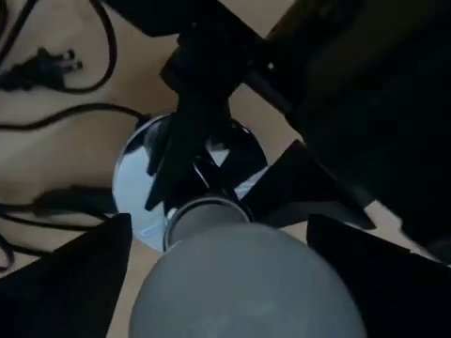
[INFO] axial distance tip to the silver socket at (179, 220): 0.6 in
